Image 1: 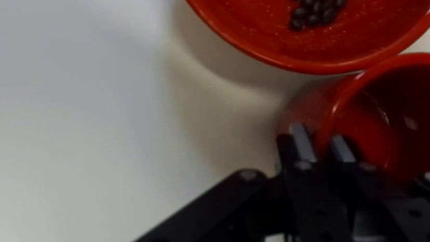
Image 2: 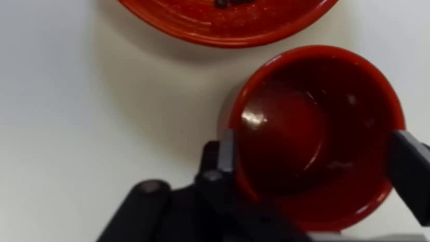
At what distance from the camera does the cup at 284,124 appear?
24.4 centimeters
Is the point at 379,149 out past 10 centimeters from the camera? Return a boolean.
true
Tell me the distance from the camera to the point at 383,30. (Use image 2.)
26.7 centimeters
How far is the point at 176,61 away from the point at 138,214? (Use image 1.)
9.5 centimeters
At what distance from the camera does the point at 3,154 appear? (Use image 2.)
24.1 centimeters
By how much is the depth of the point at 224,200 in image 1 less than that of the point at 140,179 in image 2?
13.9 centimeters
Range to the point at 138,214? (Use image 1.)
23.1 centimeters
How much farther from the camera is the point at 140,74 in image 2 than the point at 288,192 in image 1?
13.6 centimeters
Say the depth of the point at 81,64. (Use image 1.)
23.1 centimeters
